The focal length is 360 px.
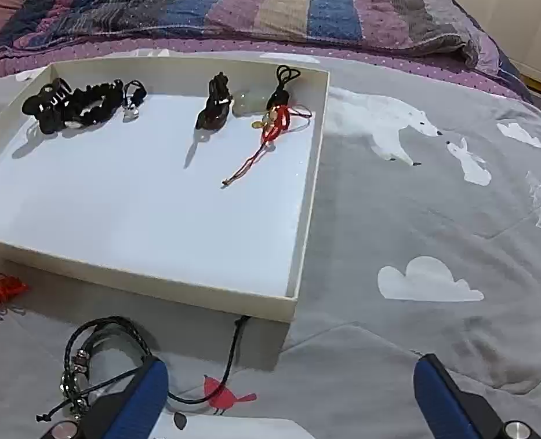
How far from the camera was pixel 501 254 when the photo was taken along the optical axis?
0.241 metres

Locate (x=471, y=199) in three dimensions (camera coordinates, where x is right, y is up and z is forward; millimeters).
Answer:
(171, 21, 272)

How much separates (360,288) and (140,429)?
169mm

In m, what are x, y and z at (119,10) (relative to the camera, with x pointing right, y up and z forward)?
(-0.543, 0.764, 1.046)

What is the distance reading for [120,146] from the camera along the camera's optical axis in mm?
295

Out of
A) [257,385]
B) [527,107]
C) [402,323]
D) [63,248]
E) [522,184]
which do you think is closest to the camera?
[257,385]

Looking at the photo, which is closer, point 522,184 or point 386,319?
point 386,319

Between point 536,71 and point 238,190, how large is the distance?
110.04 inches

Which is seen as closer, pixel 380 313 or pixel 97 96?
pixel 380 313

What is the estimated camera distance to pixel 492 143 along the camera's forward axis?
0.323 meters

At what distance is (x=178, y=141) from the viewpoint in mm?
299

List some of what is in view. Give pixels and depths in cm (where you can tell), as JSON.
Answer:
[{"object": "black braided bracelet", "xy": [95, 365]}, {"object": "shallow white tray", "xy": [126, 278], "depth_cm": 19.3}]

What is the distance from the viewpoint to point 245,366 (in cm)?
19.0

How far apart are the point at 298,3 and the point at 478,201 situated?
1092 millimetres

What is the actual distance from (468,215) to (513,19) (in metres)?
2.453

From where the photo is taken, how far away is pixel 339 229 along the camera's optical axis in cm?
25.1

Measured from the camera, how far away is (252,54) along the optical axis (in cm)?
39.5

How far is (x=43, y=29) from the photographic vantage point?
110.2cm
